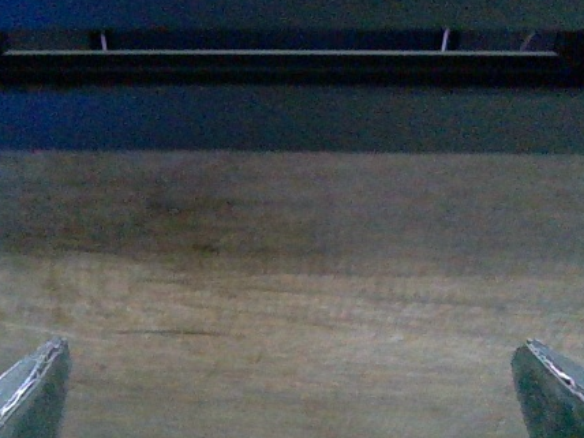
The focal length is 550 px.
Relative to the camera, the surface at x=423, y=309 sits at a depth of 10.9 in.
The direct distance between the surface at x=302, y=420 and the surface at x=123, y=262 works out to 5.6 in.
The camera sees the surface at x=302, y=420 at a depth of 12.3 in.
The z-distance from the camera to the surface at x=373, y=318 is 11.0 in.
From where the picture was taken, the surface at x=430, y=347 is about 11.4 in away.
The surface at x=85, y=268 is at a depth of 10.2 in.
